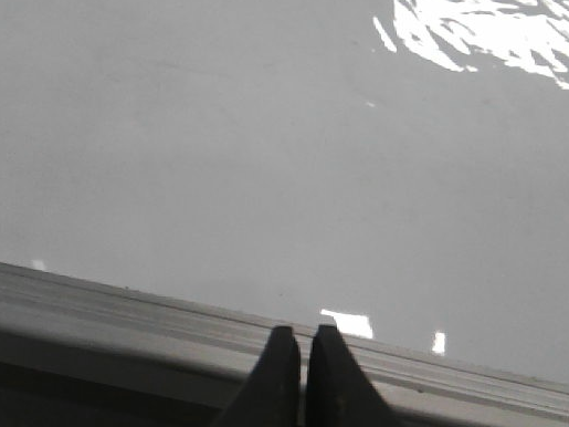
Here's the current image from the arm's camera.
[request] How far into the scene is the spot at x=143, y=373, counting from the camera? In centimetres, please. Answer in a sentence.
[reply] The estimated depth of the spot at x=143, y=373 from the camera is 17 cm.
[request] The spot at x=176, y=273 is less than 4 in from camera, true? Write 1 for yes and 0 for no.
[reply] 0
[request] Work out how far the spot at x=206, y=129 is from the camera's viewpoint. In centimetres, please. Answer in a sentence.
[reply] The range from the camera to the spot at x=206, y=129 is 18 cm.
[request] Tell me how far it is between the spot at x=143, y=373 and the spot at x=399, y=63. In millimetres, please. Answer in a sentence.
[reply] Between the spot at x=143, y=373 and the spot at x=399, y=63, the distance is 131 mm.
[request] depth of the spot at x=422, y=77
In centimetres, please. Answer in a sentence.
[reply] In this image, the depth of the spot at x=422, y=77 is roughly 18 cm.
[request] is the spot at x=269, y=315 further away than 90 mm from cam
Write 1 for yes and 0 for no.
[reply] 1
